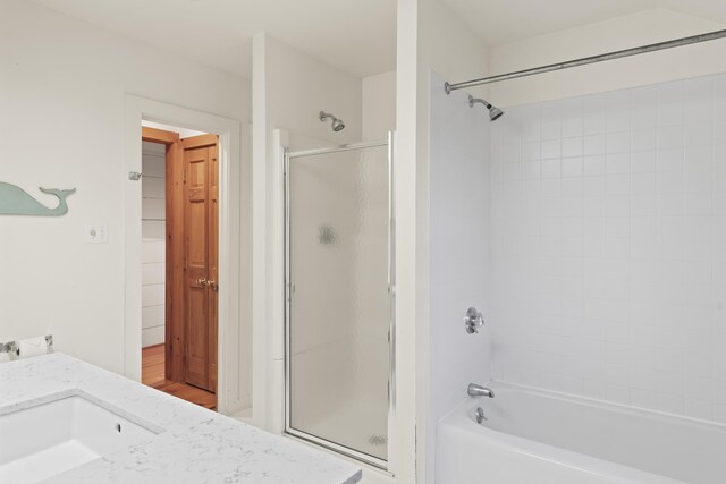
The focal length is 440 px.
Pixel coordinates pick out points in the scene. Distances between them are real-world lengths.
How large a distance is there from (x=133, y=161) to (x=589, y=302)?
2669 mm

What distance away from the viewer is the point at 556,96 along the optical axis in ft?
7.94

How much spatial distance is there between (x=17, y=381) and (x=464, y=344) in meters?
1.89

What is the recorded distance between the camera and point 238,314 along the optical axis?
10.4ft

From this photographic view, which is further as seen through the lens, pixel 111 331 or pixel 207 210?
pixel 207 210

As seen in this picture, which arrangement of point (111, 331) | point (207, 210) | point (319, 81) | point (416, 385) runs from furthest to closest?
1. point (207, 210)
2. point (319, 81)
3. point (111, 331)
4. point (416, 385)

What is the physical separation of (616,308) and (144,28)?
2963 millimetres

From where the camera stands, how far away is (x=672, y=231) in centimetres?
212

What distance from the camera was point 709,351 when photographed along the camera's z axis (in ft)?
6.72

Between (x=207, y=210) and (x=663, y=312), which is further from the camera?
(x=207, y=210)

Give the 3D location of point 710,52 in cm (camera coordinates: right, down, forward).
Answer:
(160, -87, 202)

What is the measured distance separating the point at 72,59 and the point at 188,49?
661 millimetres

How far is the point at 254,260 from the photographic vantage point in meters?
2.57

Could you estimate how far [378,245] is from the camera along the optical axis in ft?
7.56

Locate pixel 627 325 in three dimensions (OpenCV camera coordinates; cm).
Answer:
(136, 43, 225)

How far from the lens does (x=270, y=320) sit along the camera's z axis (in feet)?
8.33

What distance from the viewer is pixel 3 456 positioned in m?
1.18

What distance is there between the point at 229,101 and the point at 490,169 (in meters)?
1.89

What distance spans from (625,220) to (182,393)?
3427 mm

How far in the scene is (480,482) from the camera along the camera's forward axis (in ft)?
6.29

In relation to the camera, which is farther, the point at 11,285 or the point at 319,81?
the point at 319,81

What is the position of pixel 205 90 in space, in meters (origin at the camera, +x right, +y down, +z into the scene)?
(-1.07, -1.03, 2.98)

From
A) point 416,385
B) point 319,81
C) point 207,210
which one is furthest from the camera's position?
point 207,210
